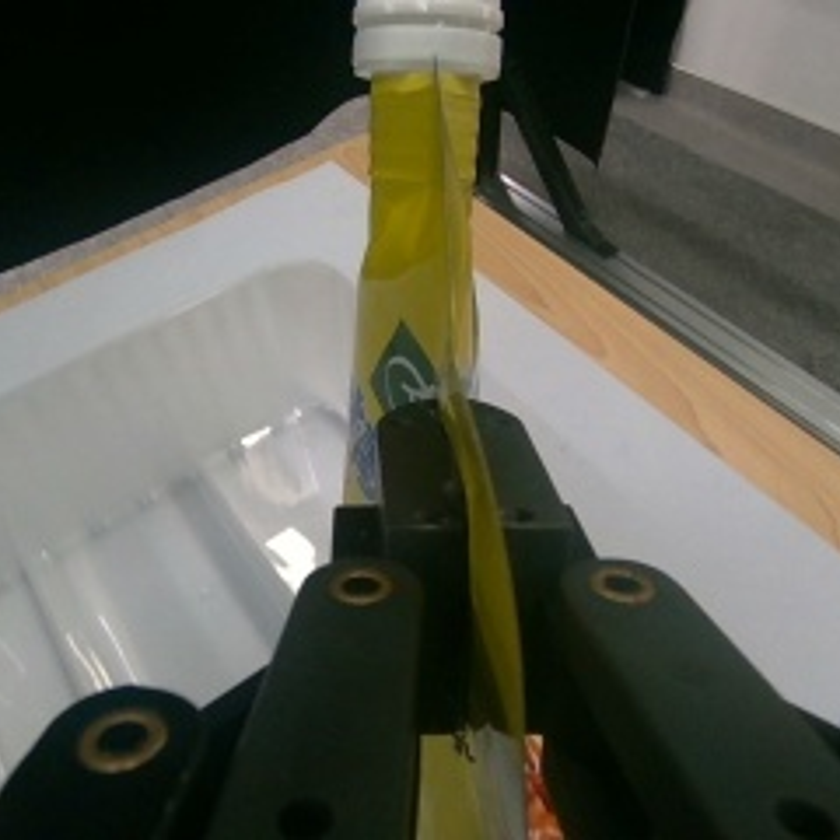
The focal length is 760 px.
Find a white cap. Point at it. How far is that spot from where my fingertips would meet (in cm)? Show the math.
Where the fingertips would meet: at (436, 463), depth: about 11.2 cm
White cap: at (463, 40), depth: about 10.2 cm
Forward = object depth - fingertip depth = 10.2 - 11.2 = -1.0 cm
Right of the fingertips: about 0.3 cm
Down from the fingertips: about -5.8 cm
Straight-line distance = sqrt(forward^2 + right^2 + down^2) = sqrt((-1.0)^2 + 0.3^2 + (-5.8)^2) = 5.9 cm
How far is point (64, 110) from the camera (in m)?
1.18
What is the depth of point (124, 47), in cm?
117.5
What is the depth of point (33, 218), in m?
1.27
